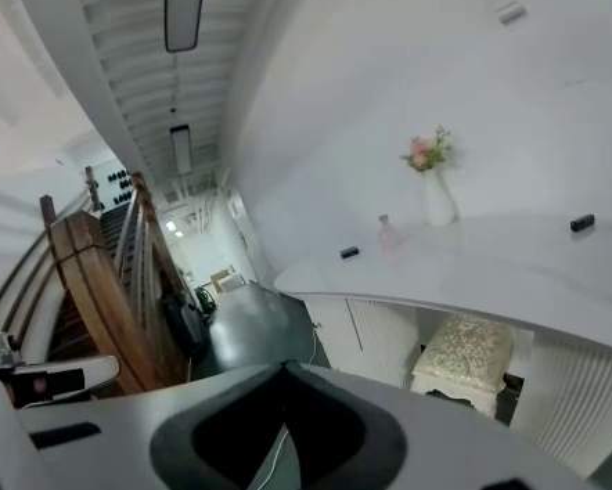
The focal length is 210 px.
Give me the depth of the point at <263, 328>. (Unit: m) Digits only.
2.10

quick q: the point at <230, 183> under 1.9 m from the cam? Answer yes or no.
No

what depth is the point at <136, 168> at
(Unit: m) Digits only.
2.05

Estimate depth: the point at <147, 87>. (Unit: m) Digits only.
1.30

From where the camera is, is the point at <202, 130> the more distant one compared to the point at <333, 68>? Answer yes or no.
Yes

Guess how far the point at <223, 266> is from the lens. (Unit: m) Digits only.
4.84

